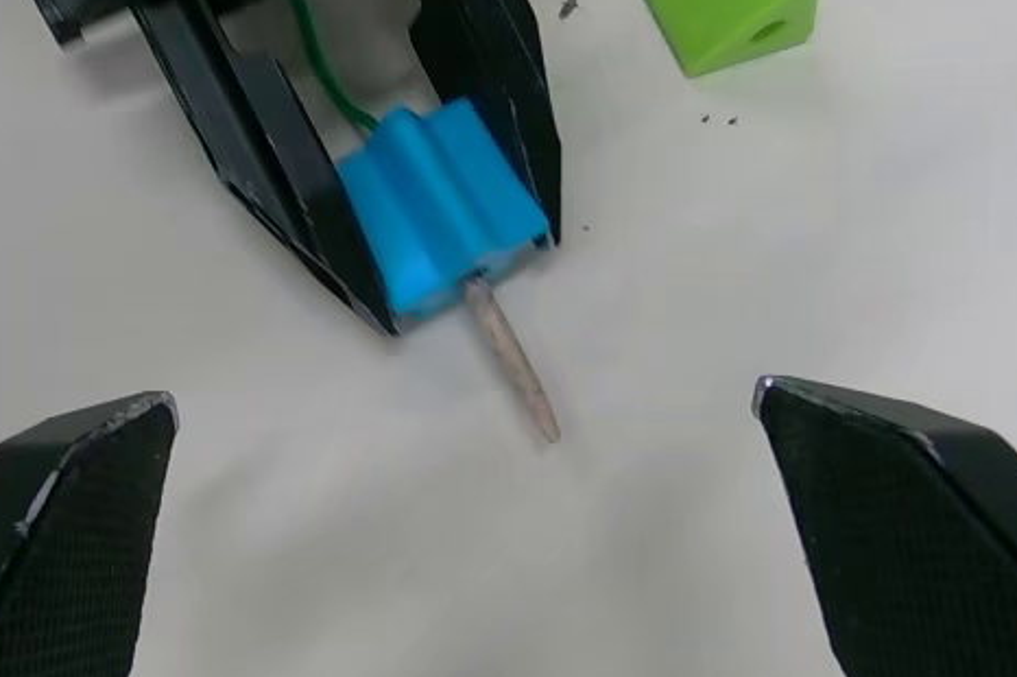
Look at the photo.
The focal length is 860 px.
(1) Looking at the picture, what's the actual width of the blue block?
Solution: 29 millimetres
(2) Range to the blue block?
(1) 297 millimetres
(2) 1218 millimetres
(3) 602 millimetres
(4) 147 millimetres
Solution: 4
